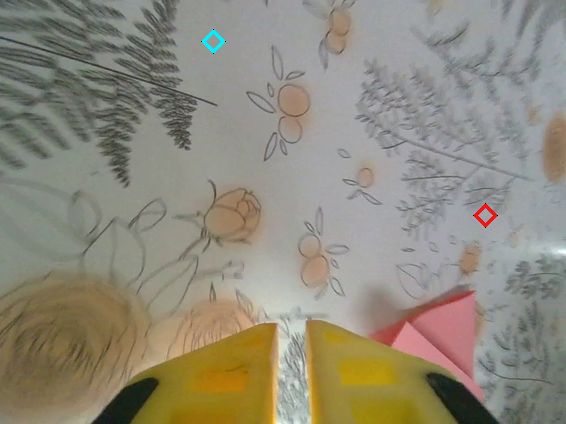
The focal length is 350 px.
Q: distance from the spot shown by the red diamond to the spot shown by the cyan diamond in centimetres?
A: 16.8
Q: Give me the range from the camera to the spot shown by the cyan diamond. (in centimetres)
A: 10.2
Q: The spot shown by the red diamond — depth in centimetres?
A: 19.0
